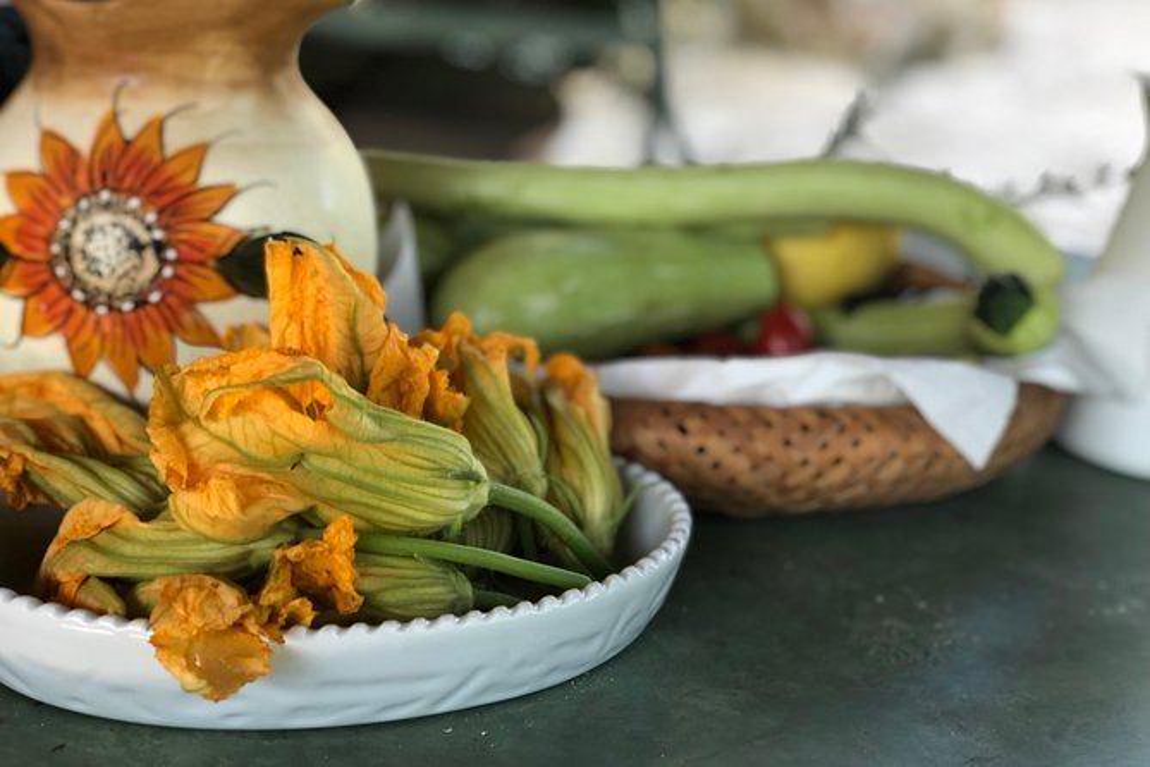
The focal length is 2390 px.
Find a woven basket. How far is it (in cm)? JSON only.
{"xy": [815, 453], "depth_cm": 111.0}
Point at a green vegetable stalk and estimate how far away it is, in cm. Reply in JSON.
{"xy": [726, 198], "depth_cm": 127.7}
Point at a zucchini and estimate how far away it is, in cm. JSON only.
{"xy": [607, 288], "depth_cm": 123.2}
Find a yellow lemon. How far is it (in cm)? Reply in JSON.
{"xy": [834, 262], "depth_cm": 130.9}
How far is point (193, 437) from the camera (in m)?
0.887
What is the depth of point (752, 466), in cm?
110.8
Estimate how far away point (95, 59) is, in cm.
103.9
